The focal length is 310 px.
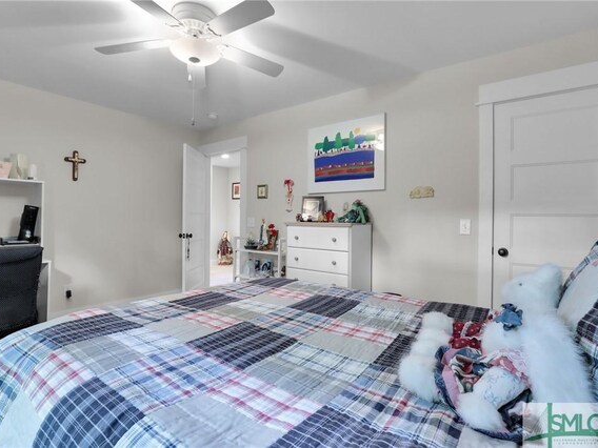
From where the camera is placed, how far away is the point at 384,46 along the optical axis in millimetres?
2270

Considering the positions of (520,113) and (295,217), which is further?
(295,217)

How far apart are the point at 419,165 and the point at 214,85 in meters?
2.03

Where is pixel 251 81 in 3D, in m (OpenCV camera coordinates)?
(-0.44, -1.31, 2.83)

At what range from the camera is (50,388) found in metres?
0.79

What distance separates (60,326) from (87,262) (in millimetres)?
2741

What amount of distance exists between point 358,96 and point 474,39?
1.07 metres

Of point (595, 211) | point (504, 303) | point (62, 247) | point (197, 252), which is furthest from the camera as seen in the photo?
point (197, 252)

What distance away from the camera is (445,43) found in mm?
2224

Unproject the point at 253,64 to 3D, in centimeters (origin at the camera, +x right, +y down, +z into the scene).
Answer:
(-30, -104, 202)

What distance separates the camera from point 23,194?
2985mm

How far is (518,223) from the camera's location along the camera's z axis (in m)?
2.31

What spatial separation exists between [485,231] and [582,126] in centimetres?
90

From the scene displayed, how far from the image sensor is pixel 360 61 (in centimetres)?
248

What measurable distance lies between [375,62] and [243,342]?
93.5 inches

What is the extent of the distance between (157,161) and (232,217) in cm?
343

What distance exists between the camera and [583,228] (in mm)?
2099

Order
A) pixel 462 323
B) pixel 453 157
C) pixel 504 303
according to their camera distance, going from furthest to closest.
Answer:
pixel 453 157 > pixel 462 323 > pixel 504 303

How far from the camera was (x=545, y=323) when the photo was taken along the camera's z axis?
66 centimetres

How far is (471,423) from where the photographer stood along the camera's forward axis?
0.61 metres

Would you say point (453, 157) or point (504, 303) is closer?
point (504, 303)

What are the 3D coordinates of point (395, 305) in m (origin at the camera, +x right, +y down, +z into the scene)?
(0.48, 0.41, 1.56)

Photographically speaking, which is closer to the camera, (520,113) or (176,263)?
(520,113)
